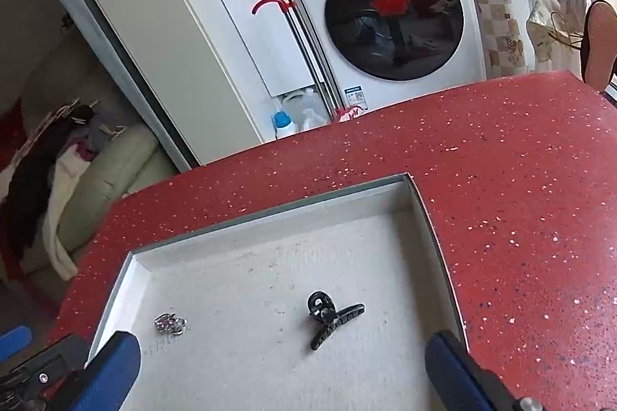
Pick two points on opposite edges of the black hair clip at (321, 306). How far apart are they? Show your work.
Real span ~ 2.8 cm
Edges: (312, 294), (337, 327)
Span in the image = sqrt((337 - 312)**2 + (327 - 294)**2) = 41 px
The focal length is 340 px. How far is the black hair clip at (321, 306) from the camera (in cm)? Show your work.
Distance = focal length * real span / span in the image = 340 * 2.8 / 41 = 23.2 cm
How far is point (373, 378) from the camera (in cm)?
19.1
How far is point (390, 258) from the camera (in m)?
0.25
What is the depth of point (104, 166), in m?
0.94
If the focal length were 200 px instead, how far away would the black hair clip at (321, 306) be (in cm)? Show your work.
Distance = focal length * real span / span in the image = 200 * 2.8 / 41 = 13.7 cm
